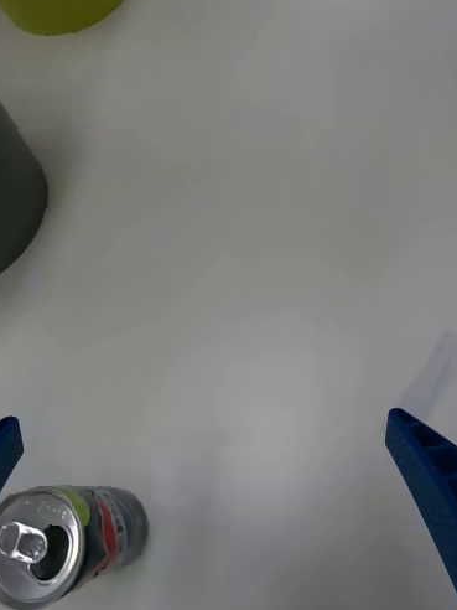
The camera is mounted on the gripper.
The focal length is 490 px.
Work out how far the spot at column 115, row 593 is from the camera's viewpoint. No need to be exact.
Roughly 308 mm.
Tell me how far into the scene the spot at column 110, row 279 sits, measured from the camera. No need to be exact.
Roughly 385 mm.
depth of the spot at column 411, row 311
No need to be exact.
Roughly 342 mm.
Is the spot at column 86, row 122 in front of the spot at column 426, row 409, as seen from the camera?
No.
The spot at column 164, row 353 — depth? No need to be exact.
Roughly 357 mm.
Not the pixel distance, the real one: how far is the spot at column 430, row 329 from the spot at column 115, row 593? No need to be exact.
Roughly 267 mm.
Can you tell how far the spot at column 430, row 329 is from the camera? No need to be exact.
Roughly 336 mm.
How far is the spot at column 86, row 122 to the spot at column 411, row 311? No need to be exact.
Roughly 332 mm.
